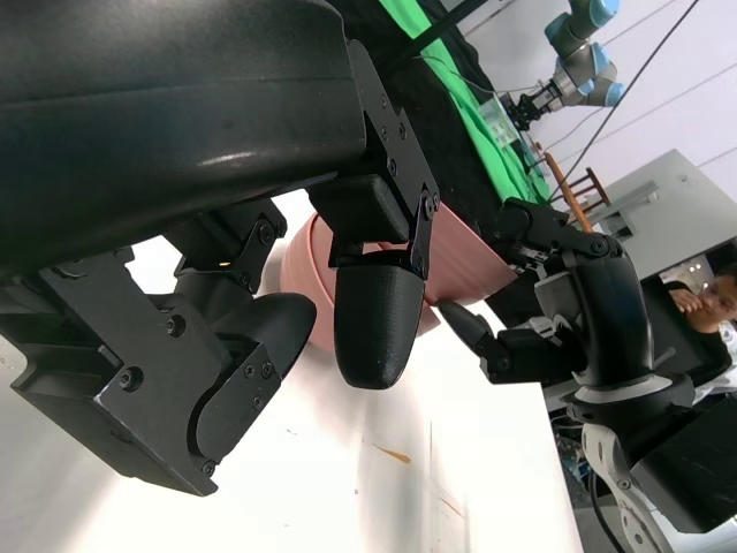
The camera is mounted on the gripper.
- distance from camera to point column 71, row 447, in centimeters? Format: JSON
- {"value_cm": 18.3}
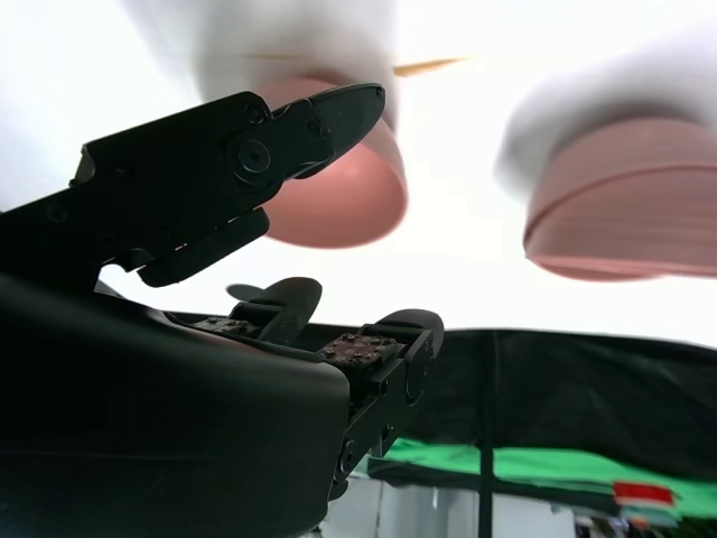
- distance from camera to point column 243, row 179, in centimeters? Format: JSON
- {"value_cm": 8.6}
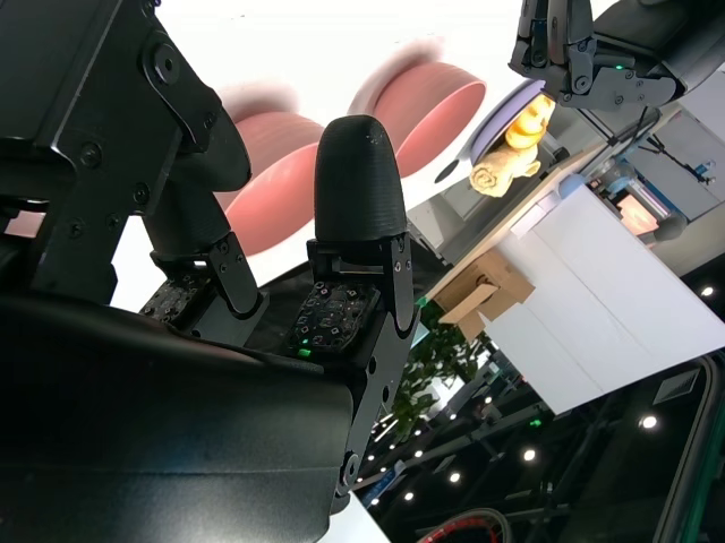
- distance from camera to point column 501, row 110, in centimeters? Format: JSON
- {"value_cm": 65.0}
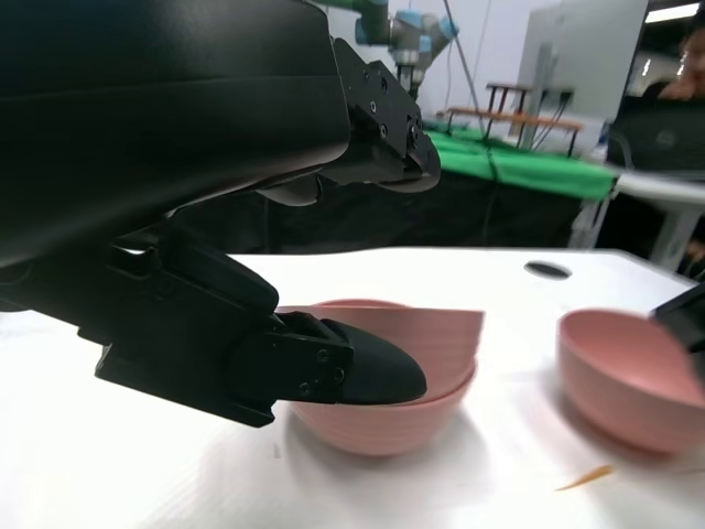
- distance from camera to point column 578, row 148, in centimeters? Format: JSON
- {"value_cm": 153.8}
